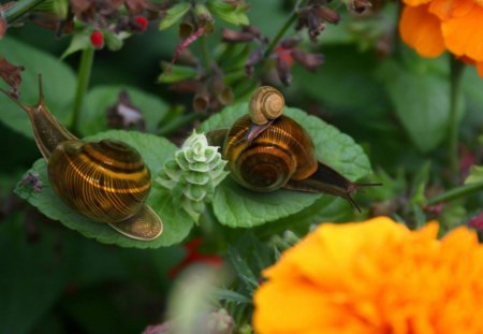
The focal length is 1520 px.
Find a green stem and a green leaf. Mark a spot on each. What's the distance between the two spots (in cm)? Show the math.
Green stem: pixel (454, 114), depth ≈ 55.7 cm
Green leaf: pixel (103, 231), depth ≈ 44.6 cm
Gap across the image ≈ 12.5 cm
Depth gap = 55.7 - 44.6 = 11.1 cm
Total distance = √(gap across the image² + depth gap²) = √(12.5² + 11.1²) = 16.7 cm
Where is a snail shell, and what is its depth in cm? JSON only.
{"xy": [100, 178], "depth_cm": 43.0}
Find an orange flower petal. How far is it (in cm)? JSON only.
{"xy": [422, 31], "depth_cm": 50.2}
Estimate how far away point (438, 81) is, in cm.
60.1
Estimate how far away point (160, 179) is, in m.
0.453
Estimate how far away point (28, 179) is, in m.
0.445
